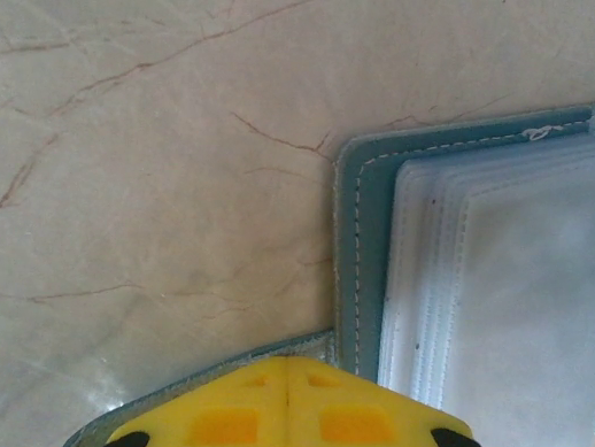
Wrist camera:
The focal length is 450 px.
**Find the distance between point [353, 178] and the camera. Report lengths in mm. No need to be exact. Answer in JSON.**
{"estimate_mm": 78}

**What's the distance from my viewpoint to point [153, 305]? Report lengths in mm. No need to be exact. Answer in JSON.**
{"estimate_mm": 78}

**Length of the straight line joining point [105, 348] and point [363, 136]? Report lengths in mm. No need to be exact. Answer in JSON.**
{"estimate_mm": 59}

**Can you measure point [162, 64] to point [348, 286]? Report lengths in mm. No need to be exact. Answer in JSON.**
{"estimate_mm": 51}

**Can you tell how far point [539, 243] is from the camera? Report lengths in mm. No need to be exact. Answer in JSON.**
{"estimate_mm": 89}

